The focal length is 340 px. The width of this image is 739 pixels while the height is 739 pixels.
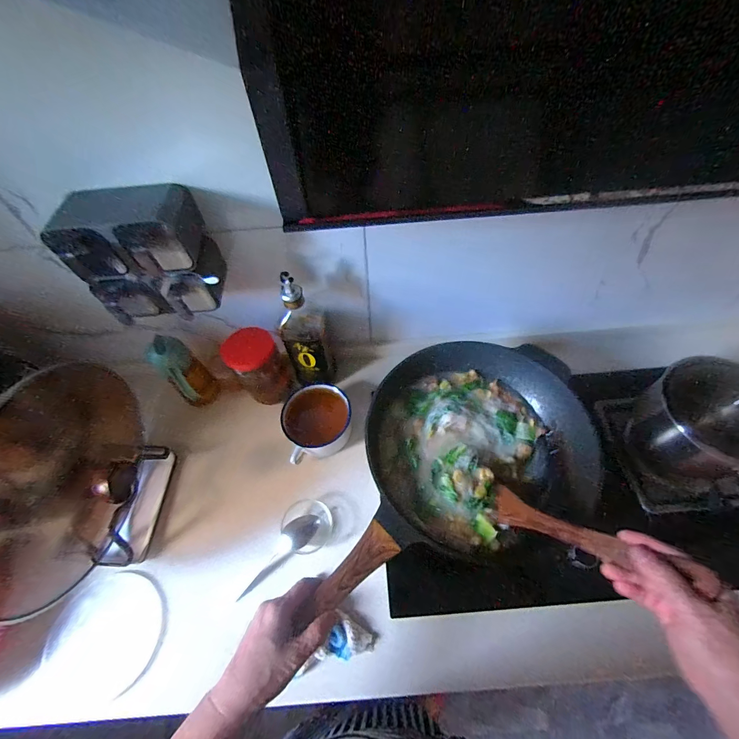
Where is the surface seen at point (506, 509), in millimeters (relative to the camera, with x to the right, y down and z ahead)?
(198, 203, 495)

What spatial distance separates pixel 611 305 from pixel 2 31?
98.6 centimetres

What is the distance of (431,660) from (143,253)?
2.462ft

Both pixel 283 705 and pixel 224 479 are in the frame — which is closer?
pixel 283 705

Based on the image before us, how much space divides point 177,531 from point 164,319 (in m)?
0.39

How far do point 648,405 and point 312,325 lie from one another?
64.4 cm

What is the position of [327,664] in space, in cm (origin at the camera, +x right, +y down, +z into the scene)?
(-6.3, 44.3, 51.2)

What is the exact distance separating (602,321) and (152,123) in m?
0.93

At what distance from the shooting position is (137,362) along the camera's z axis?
587 mm

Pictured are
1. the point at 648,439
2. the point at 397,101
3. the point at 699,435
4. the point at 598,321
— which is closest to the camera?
the point at 397,101

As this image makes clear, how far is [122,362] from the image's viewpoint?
569 millimetres

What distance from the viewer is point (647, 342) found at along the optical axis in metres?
0.84

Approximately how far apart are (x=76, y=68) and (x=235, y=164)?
26.6cm

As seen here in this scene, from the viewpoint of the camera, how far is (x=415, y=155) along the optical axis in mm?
434

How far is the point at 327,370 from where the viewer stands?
71.9 centimetres

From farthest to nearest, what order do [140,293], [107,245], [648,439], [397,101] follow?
[648,439] → [140,293] → [107,245] → [397,101]

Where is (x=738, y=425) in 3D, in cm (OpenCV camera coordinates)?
(57.3, 8.7, 53.0)

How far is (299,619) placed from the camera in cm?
37.4

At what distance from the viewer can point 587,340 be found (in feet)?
2.70

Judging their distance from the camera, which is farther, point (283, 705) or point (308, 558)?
point (308, 558)

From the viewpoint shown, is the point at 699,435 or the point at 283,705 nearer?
the point at 283,705

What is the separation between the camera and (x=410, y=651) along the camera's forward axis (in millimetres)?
538

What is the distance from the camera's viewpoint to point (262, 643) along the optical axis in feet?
1.16
